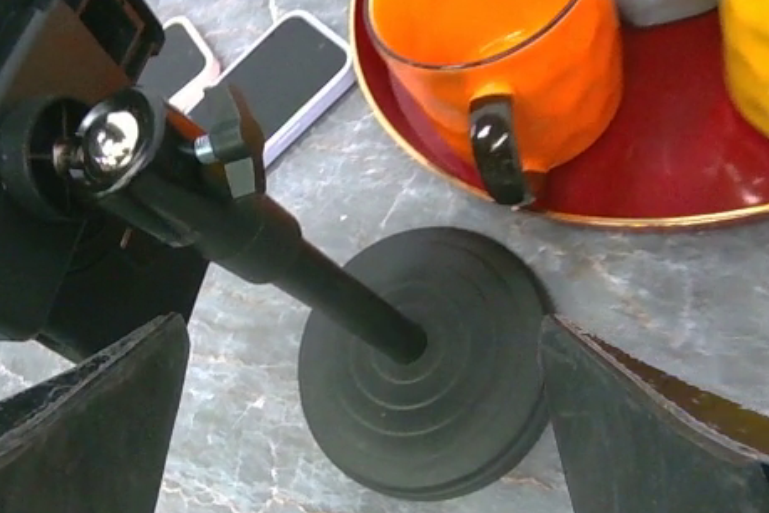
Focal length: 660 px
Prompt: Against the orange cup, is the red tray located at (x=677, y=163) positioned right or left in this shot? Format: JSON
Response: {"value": "right"}

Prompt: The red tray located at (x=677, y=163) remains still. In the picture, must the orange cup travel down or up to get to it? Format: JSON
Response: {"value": "down"}

